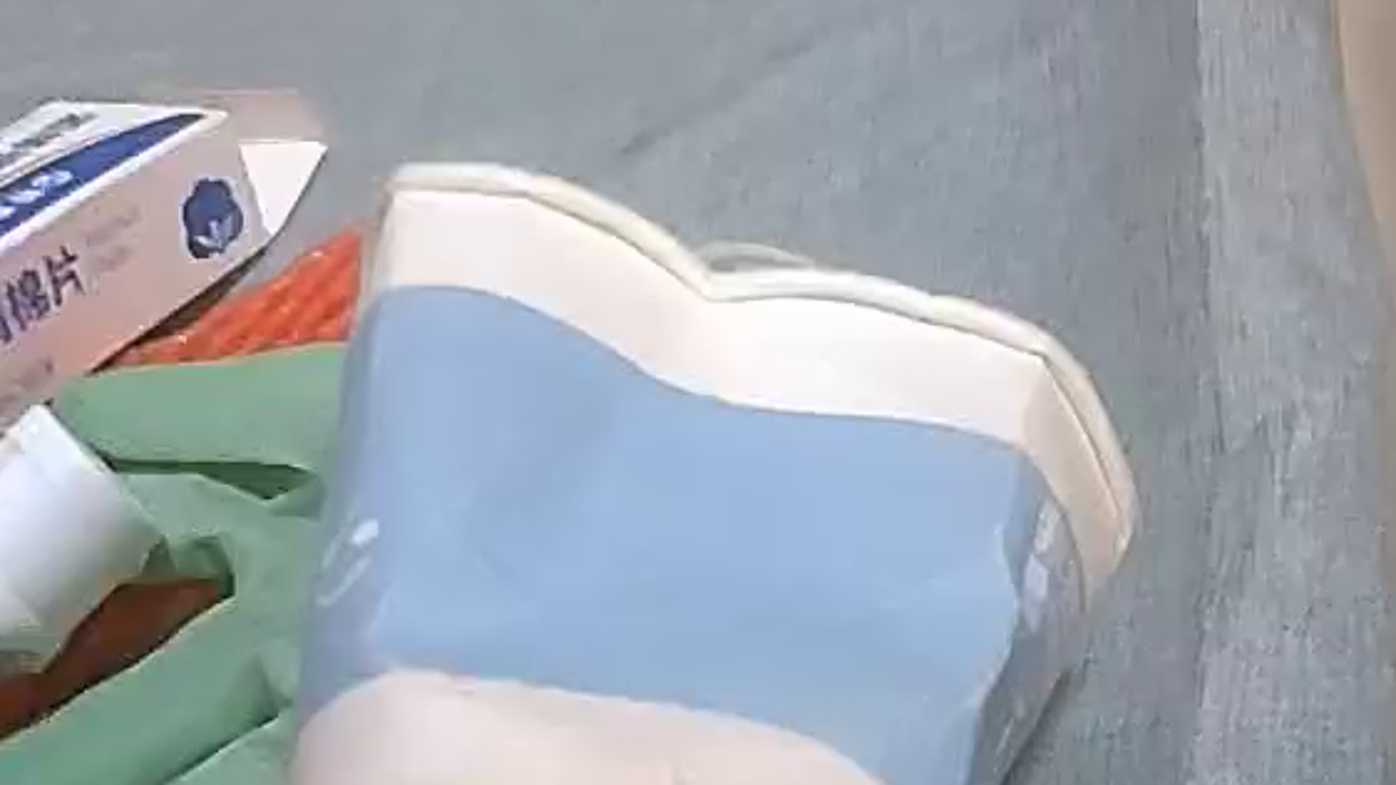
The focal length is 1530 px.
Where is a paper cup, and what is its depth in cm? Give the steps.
Location: (706, 580)
Opposite edges: (320, 570), (996, 772)
Apparent span = √((996 - 320)² + (772 - 570)²) = 706 px
True span ≈ 5.5 cm
Depth = focal length × true span / apparent span = 1530 × 5.5 / 706 = 11.9 cm
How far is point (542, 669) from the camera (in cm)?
10.4
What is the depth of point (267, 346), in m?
0.241
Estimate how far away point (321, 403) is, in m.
0.225
